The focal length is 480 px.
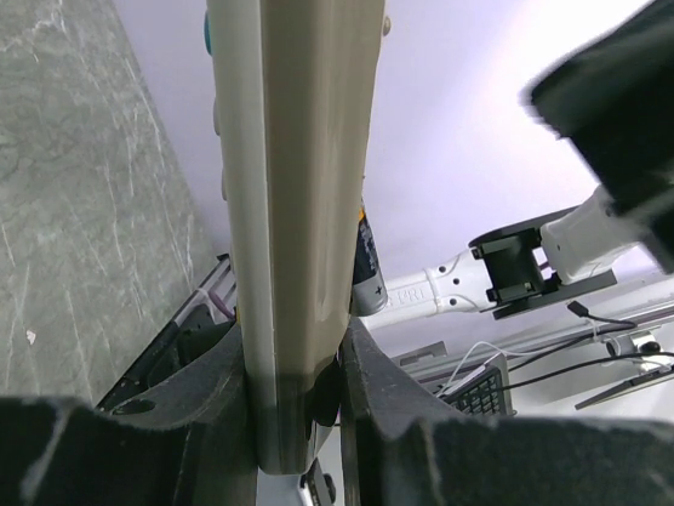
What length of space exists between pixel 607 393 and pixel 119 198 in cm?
82.6

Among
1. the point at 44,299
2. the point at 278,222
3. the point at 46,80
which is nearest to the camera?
the point at 278,222

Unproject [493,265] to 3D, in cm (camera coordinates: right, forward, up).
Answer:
(16.5, 50.3, -1.3)

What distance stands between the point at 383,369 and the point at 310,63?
61mm

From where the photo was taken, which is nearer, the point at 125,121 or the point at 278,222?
the point at 278,222

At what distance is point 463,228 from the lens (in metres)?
0.776

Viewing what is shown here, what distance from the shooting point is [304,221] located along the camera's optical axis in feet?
0.248

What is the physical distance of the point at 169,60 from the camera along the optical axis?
2.285ft

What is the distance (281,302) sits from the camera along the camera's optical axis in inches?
3.26

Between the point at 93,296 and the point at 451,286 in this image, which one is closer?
the point at 93,296

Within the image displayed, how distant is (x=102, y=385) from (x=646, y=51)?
394 mm

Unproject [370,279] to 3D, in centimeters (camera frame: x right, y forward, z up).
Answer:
(3.4, 48.7, -2.7)

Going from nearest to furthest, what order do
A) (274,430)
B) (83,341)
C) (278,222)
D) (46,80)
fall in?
(278,222) → (274,430) → (83,341) → (46,80)

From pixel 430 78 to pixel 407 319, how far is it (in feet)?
1.284

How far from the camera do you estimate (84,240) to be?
0.406 m

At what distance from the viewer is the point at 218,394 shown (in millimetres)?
82

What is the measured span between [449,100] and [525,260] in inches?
12.39

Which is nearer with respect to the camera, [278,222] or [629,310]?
[278,222]

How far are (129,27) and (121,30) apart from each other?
4.7cm

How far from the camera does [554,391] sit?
83.0 cm

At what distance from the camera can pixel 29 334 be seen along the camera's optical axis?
1.018 feet

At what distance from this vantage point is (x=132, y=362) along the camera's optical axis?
421 mm

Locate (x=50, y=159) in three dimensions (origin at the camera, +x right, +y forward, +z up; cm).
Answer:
(-24.3, 39.4, 7.9)
